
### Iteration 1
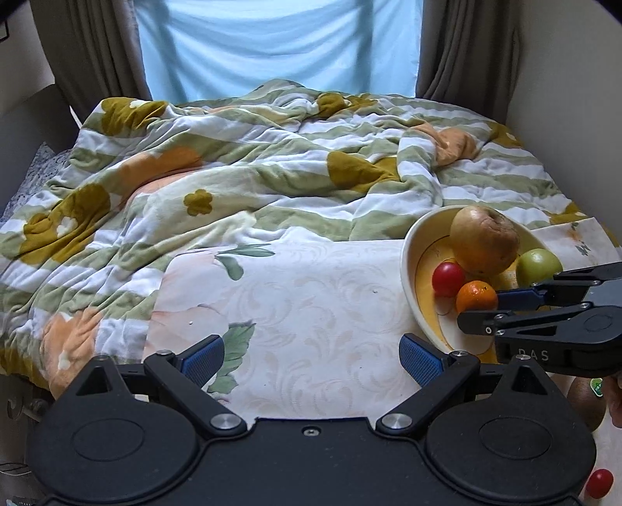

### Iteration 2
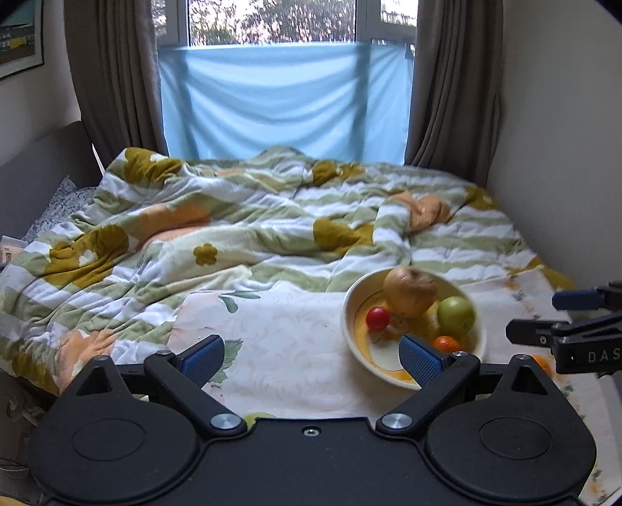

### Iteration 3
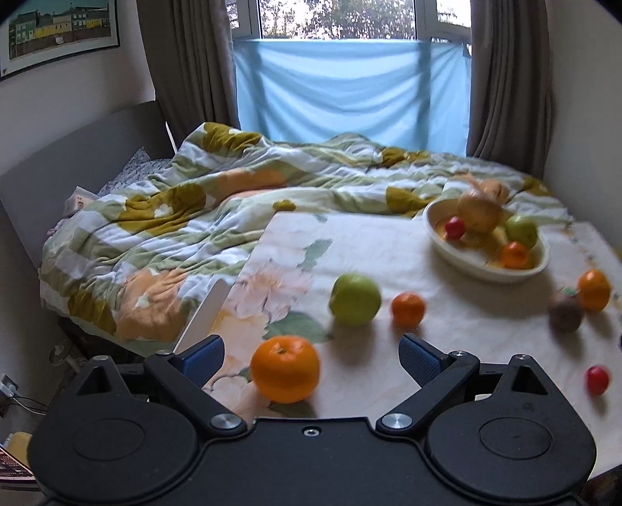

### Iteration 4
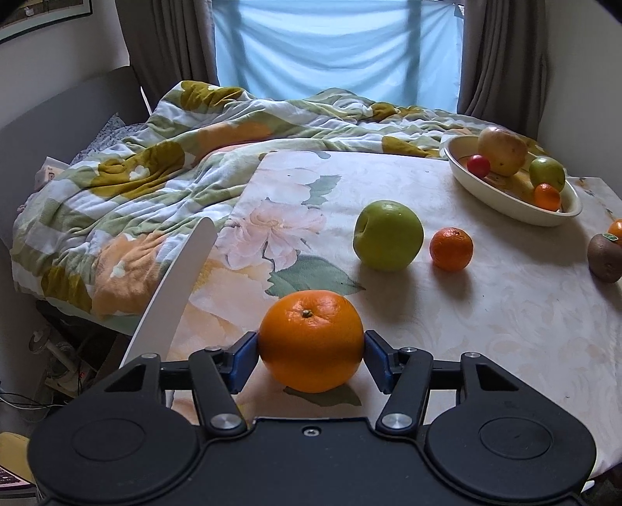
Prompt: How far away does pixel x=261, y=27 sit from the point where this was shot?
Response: Approx. 1062 millimetres

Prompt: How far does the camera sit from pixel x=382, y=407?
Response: Approx. 145 millimetres

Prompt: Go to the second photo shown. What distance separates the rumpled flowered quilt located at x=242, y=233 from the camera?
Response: Approx. 758 millimetres

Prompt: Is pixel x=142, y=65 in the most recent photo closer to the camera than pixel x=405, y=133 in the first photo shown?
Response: Nope

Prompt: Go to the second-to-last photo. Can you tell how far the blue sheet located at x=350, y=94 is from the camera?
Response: Approx. 1315 millimetres

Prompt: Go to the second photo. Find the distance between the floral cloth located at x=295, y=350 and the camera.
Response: Approx. 345 millimetres

